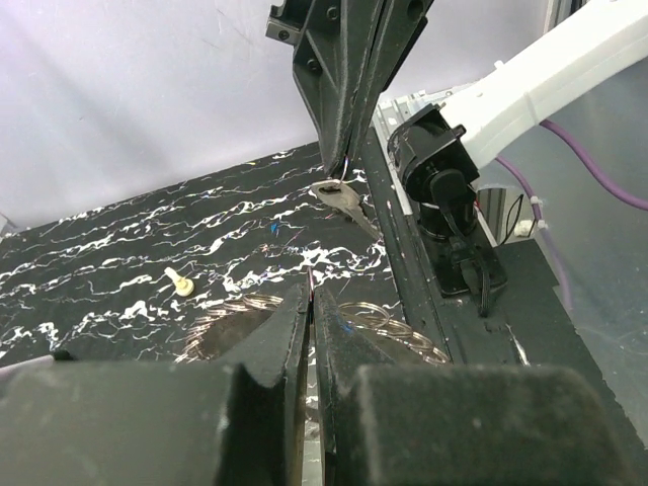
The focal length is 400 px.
The camera's distance to the spot at (522, 370) comes out to 0.033m.
The image puts the spot at (542, 351) at a depth of 0.364m.
The spot at (544, 411) is at a depth of 0.031m.
The spot at (23, 153) is at a depth of 0.677m.
The camera's distance to the spot at (388, 249) comes out to 0.493m.
The camera sees the spot at (263, 84) at a depth of 0.617m.
